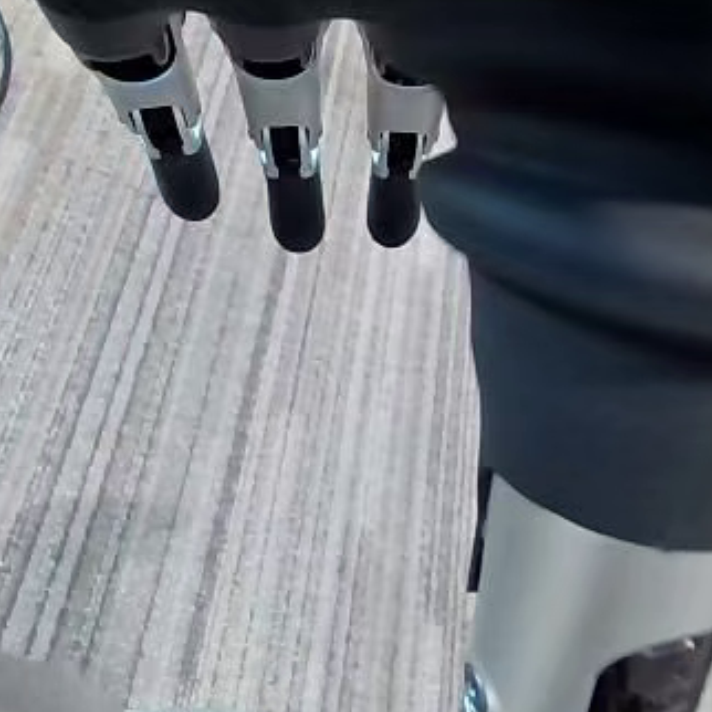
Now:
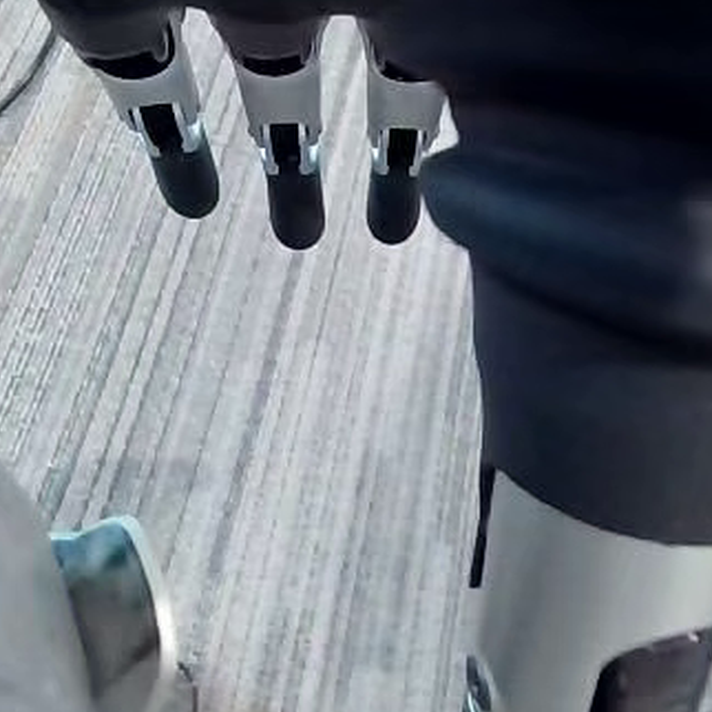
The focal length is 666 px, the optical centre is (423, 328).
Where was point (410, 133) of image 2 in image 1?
on the gripper
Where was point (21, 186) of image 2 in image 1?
out of view
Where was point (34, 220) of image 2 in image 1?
out of view
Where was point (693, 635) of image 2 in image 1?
on the gripper
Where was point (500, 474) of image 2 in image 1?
on the gripper
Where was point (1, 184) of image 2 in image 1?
out of view
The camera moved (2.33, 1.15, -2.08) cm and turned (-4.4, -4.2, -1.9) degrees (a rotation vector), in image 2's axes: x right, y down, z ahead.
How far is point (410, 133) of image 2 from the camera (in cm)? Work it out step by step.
Same point in image 1: it moves with the camera, so can't triangulate
Depth by eye ≈ 16.8 cm
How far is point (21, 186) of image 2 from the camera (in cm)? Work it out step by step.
Same point in image 1: out of view, so can't triangulate
Depth by eye ≈ 55.7 cm
